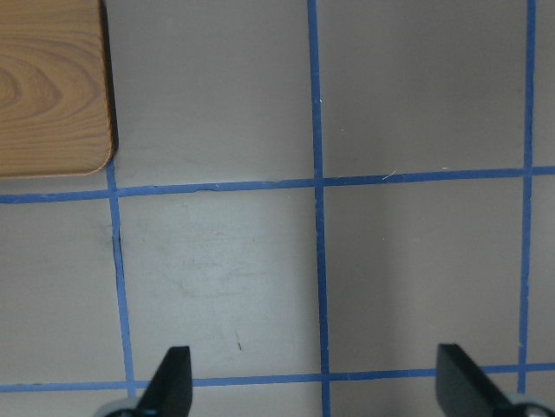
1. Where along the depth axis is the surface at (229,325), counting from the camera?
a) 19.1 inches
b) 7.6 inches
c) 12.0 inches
a)
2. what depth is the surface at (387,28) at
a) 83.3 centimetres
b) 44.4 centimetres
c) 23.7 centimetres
b)
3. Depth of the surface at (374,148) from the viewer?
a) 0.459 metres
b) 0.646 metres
a)
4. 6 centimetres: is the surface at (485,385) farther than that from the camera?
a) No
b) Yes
b)
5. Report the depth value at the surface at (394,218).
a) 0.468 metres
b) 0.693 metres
a)
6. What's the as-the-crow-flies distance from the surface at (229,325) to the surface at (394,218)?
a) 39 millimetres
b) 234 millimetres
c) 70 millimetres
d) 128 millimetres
b)
